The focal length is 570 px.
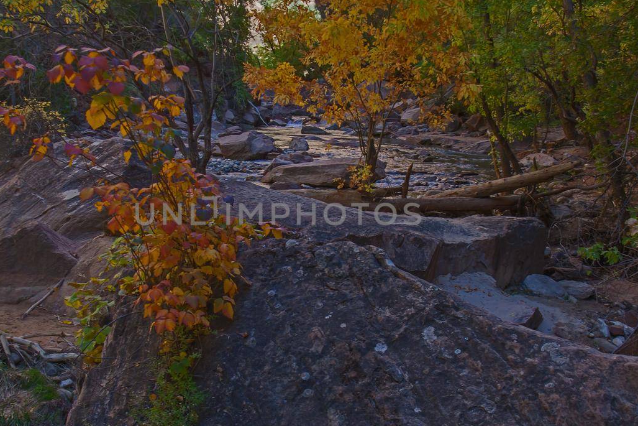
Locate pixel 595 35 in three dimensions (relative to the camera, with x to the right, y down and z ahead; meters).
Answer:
(3.50, -2.26, 7.57)

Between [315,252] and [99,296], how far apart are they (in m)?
1.40

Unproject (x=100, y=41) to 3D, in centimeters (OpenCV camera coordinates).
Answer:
(-277, -217, 705)

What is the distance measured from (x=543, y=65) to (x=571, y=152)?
592 centimetres

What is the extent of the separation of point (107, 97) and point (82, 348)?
1.45 meters

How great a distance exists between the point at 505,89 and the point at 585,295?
15.6 feet

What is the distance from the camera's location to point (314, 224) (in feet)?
17.8

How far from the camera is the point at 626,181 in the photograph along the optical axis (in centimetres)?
835

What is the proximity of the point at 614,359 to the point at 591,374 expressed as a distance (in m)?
0.14

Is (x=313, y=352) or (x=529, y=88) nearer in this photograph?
(x=313, y=352)

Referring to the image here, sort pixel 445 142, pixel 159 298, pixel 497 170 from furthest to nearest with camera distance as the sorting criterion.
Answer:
1. pixel 445 142
2. pixel 497 170
3. pixel 159 298

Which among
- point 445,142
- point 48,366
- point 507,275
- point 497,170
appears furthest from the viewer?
point 445,142

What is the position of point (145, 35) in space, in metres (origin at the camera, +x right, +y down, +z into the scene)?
(-2.64, -2.68, 8.49)

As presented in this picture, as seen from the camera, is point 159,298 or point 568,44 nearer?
point 159,298

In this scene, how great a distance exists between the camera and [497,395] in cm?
246

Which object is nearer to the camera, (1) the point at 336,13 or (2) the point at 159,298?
(2) the point at 159,298

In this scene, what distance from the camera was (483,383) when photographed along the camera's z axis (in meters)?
2.51

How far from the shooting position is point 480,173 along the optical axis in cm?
1674

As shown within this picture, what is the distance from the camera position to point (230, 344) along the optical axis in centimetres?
286

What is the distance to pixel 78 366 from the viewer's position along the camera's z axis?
4083 mm

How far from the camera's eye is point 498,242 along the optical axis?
721 centimetres

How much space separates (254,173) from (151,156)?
48.2 ft

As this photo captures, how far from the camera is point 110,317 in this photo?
10.7ft
